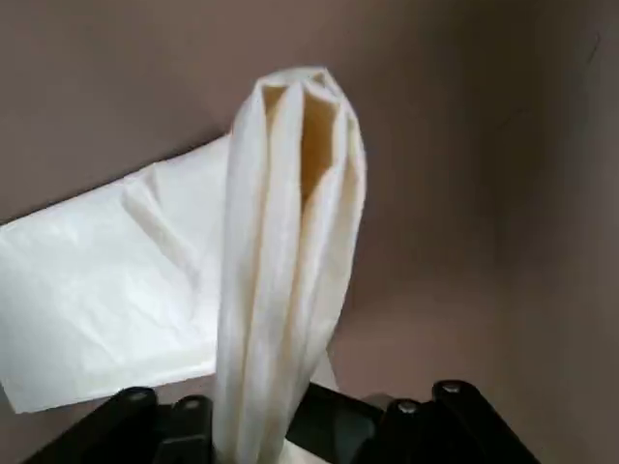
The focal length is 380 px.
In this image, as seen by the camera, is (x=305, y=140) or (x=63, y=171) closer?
(x=305, y=140)

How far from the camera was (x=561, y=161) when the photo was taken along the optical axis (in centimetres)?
31.0

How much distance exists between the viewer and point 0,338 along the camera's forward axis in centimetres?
47.4

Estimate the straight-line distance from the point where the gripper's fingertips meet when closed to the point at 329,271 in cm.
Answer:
4.9

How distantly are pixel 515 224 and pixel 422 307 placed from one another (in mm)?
117

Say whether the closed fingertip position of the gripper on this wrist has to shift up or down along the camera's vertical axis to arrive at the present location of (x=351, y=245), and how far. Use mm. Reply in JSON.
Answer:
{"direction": "up", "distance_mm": 50}

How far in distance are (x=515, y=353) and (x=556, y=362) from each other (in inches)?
1.62

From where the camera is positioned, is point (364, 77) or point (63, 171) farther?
point (63, 171)

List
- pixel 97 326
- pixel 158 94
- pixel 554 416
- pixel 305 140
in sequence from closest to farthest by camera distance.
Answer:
pixel 305 140, pixel 158 94, pixel 554 416, pixel 97 326

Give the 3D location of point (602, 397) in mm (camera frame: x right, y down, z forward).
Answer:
(298, 168, 381)

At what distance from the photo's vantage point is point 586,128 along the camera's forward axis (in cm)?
29.8

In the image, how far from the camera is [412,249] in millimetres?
356

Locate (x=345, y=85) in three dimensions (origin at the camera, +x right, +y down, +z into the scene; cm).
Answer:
(2.9, -12.5, 31.5)

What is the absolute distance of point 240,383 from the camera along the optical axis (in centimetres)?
11.0

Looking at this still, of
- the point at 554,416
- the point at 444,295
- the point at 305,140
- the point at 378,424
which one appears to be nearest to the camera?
the point at 378,424

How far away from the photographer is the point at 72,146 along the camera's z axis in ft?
1.224

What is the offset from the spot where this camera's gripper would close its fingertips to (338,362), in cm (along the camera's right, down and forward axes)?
(4.0, 8.8, 25.9)

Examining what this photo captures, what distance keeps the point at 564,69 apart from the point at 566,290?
0.641ft

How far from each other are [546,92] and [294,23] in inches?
8.24

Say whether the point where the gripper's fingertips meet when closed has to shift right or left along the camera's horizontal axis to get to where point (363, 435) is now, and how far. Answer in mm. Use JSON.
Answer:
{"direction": "right", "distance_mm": 22}

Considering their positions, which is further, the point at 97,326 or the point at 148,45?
the point at 97,326

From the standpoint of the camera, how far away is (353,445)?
10.0 cm

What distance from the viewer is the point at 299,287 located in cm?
12.9

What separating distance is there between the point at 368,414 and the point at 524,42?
0.307 meters

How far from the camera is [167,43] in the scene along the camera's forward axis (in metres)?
0.324

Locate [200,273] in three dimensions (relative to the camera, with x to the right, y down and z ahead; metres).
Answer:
(-0.117, 0.042, 0.397)

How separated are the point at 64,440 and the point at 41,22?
15.37 inches
